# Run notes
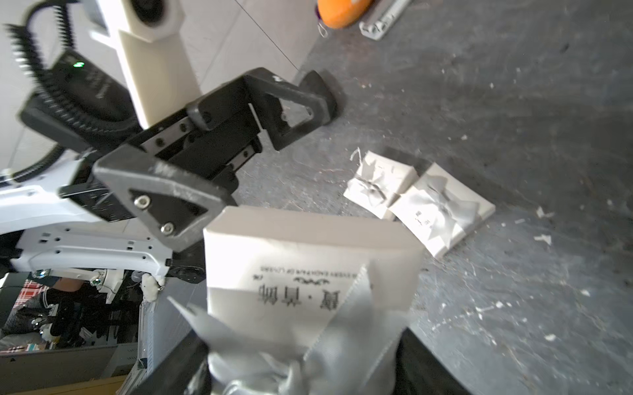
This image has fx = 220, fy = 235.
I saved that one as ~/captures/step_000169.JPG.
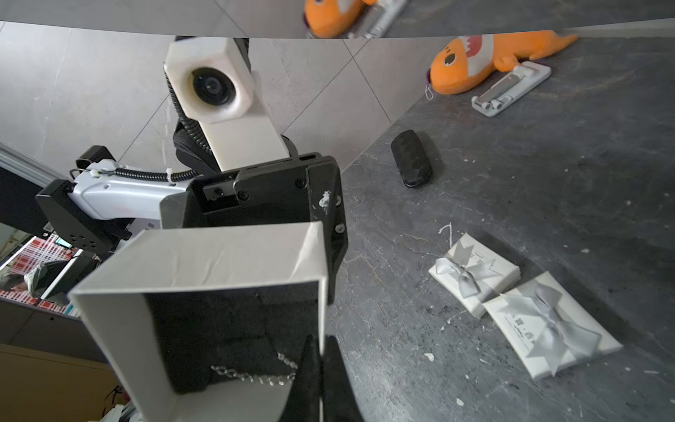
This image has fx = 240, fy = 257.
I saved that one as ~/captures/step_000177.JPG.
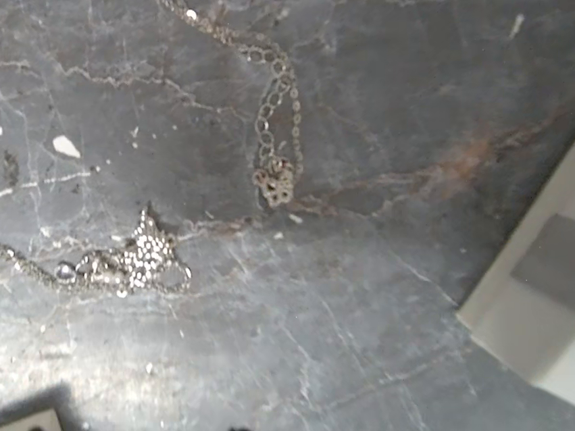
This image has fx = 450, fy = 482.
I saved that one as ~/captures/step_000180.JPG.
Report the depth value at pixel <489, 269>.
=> 16.6 centimetres
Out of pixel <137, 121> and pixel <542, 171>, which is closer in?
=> Pixel <137, 121>
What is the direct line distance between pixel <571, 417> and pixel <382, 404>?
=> 5.9 centimetres
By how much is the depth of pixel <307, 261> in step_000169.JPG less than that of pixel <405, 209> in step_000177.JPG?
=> 26.0 centimetres
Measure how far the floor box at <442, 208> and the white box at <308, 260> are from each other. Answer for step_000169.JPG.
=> 22.4 centimetres
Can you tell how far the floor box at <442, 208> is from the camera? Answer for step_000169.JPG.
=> 23.9 centimetres
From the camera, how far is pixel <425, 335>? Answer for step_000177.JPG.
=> 27.3 centimetres
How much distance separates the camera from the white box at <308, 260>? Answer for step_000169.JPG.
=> 7.1 centimetres
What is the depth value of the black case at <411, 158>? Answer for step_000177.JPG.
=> 34.7 centimetres
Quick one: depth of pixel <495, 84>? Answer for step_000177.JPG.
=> 30.9 centimetres
